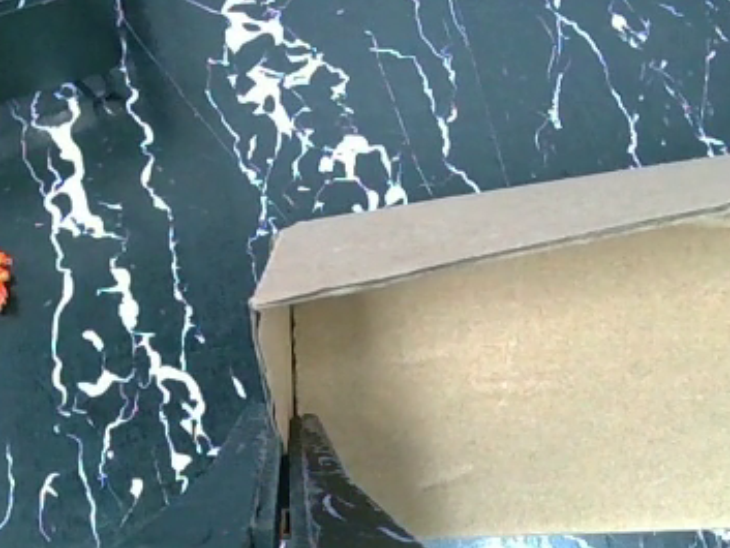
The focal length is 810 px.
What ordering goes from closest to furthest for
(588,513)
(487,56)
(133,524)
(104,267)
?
(588,513)
(133,524)
(104,267)
(487,56)

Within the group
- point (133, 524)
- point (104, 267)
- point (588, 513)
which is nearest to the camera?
point (588, 513)

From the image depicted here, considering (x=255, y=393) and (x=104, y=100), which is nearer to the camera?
(x=255, y=393)

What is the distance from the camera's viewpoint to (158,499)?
321 millimetres

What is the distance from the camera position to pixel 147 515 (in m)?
0.32

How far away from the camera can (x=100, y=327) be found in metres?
0.35

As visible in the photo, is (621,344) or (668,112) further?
(668,112)

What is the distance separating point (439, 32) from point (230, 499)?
0.33 meters

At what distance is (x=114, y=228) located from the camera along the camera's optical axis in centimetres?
36.1

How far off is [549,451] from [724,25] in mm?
301

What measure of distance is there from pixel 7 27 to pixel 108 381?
15.1 centimetres

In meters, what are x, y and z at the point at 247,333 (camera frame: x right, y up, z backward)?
(-0.051, -0.026, -0.343)

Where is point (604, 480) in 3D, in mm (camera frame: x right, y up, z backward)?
(43, -37, -146)

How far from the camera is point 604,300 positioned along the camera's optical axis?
6.08 inches

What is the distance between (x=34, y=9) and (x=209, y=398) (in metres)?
0.17

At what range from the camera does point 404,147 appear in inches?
14.47

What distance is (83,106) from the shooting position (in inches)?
15.05

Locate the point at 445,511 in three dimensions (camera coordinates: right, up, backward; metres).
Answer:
(0.014, -0.043, -0.144)

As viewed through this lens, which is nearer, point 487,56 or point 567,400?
point 567,400

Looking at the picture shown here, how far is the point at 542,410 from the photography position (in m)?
0.15

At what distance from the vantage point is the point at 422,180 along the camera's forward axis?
0.36 m

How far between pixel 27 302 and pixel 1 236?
0.04 m
